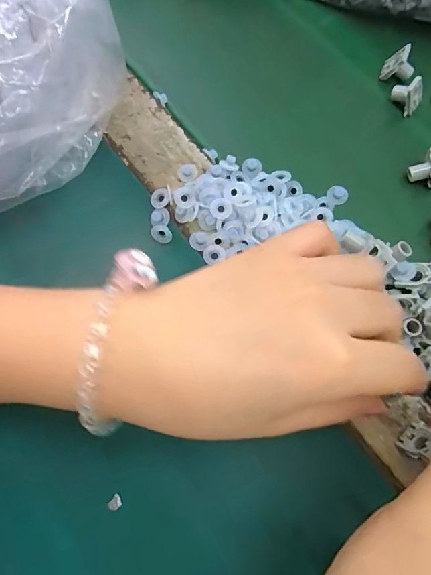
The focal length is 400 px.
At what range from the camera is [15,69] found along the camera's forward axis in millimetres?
200

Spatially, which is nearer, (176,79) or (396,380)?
(396,380)

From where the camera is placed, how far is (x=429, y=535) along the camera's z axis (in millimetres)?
132

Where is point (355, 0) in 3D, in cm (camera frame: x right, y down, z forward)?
(10.7, -22.0, 30.8)

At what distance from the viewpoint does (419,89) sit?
0.281m

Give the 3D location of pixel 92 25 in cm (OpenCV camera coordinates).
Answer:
(-6.7, -14.2, 21.8)

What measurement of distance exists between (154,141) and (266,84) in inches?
4.96

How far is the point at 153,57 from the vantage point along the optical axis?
1.160 feet

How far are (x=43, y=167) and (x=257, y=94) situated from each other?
0.642ft

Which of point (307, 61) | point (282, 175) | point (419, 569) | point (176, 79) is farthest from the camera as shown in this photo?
point (176, 79)

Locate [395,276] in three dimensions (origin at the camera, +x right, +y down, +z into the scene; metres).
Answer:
(0.107, -0.007, 0.238)

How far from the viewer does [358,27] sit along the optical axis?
318 mm

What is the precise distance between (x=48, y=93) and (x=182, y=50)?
0.184 metres

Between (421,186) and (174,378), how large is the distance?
0.737 feet

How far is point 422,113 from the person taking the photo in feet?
0.949

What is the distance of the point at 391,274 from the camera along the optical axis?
239mm

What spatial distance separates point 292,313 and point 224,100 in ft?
0.898

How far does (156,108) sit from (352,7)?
179mm

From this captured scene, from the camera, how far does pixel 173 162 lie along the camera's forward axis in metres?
0.269

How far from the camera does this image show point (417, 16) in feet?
1.003

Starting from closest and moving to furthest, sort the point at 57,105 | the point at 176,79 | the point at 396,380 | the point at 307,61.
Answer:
the point at 396,380 → the point at 57,105 → the point at 307,61 → the point at 176,79

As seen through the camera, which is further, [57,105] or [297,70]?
[297,70]
